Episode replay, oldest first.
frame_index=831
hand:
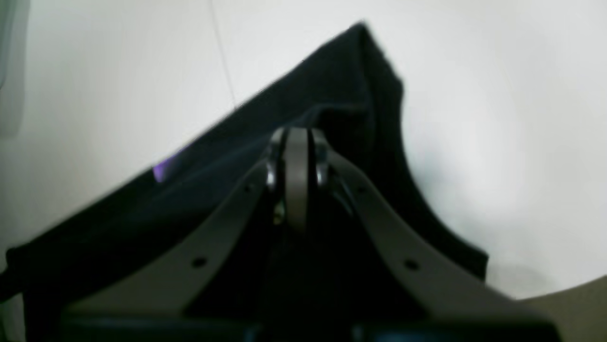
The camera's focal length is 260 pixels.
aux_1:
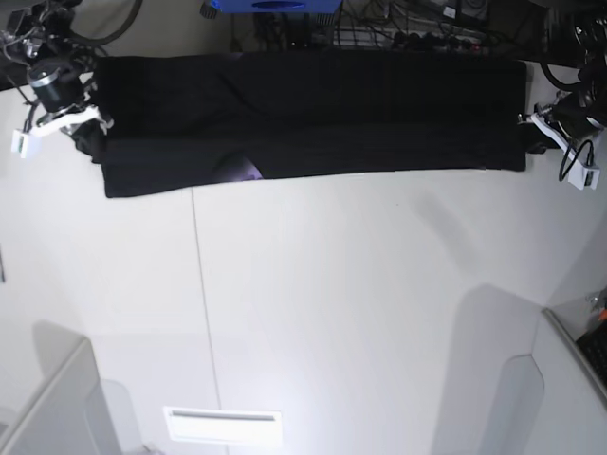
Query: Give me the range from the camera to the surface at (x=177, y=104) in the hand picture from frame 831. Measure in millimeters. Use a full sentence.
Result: Measured from the camera, the surface at (x=177, y=104) in the hand picture from frame 831 is 301 mm away.
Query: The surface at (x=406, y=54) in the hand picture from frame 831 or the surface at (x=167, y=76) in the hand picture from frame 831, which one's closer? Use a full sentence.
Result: Looking at the surface at (x=167, y=76) in the hand picture from frame 831 and the surface at (x=406, y=54) in the hand picture from frame 831, the camera sits closer to the surface at (x=406, y=54) in the hand picture from frame 831.
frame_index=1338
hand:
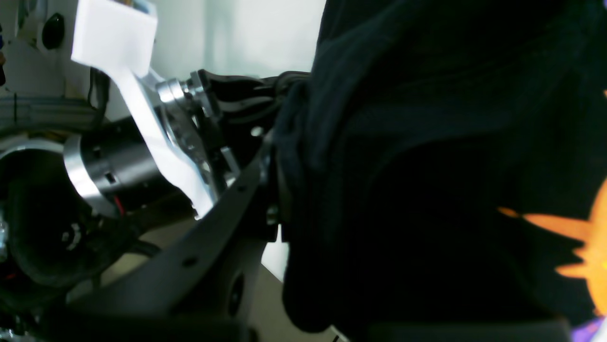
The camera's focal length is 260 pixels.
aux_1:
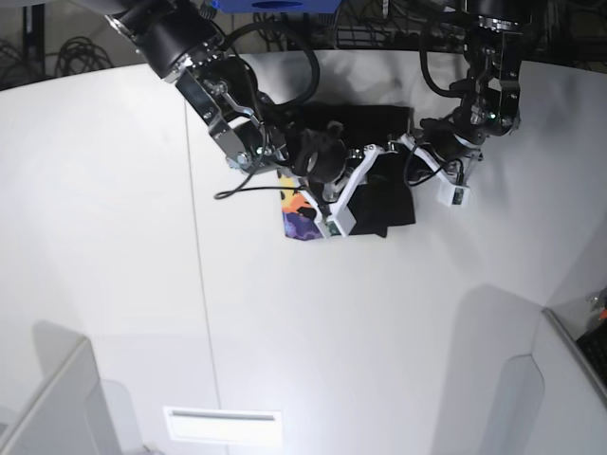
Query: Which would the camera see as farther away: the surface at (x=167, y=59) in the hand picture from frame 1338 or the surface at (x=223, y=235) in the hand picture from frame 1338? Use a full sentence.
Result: Of the surface at (x=167, y=59) in the hand picture from frame 1338 and the surface at (x=223, y=235) in the hand picture from frame 1338, the more remote from the camera is the surface at (x=167, y=59) in the hand picture from frame 1338.
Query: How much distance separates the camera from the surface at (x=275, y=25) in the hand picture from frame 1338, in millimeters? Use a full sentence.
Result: The camera is separated from the surface at (x=275, y=25) in the hand picture from frame 1338 by 217 mm.
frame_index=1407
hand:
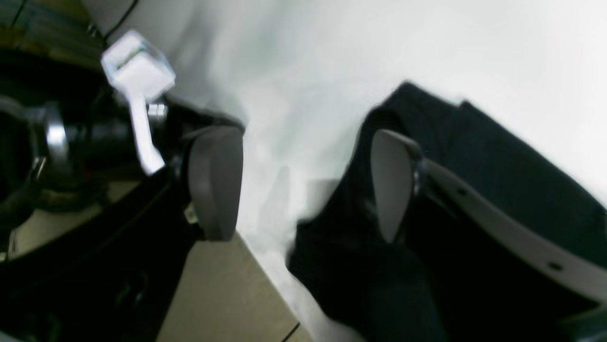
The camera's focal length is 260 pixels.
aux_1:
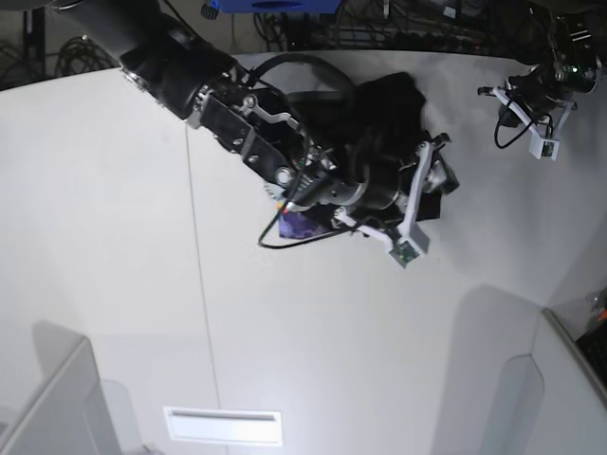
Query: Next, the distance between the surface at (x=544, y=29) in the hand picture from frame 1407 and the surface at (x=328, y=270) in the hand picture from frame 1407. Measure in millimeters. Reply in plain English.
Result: Straight-line distance, the surface at (x=544, y=29) in the hand picture from frame 1407 to the surface at (x=328, y=270) in the hand picture from frame 1407: 307 mm.
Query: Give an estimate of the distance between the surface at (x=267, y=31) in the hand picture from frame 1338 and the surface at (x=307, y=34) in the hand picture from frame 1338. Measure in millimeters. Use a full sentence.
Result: The surface at (x=307, y=34) in the hand picture from frame 1338 lies at a distance from the surface at (x=267, y=31) in the hand picture from frame 1338 of about 42 mm.
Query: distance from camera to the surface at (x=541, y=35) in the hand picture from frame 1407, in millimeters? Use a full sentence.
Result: The surface at (x=541, y=35) in the hand picture from frame 1407 lies at roughly 222 mm from the camera.
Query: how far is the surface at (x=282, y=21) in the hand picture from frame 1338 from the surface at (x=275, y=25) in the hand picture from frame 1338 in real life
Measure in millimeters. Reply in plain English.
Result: Straight-line distance, the surface at (x=275, y=25) in the hand picture from frame 1338 to the surface at (x=282, y=21) in the hand picture from frame 1338: 7 mm.
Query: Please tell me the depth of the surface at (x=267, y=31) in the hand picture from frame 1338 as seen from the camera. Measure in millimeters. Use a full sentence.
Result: The distance between the camera and the surface at (x=267, y=31) in the hand picture from frame 1338 comes out to 222 mm.
